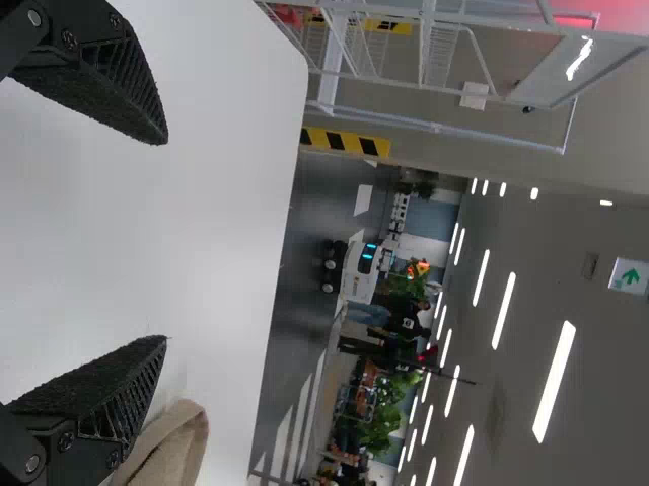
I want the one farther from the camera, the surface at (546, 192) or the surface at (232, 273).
The surface at (546, 192) is more distant.
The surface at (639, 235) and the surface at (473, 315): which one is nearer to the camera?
The surface at (639, 235) is closest.
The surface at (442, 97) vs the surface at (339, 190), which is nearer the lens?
Pretty sure it's the surface at (442, 97).
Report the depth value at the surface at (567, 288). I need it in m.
4.13m or so.
